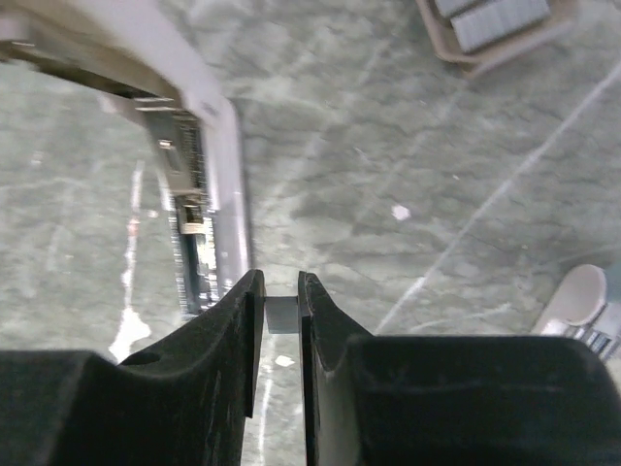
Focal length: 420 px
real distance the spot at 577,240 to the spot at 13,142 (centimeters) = 25.4
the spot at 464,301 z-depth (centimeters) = 19.4
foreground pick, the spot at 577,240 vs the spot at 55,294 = spot at 577,240
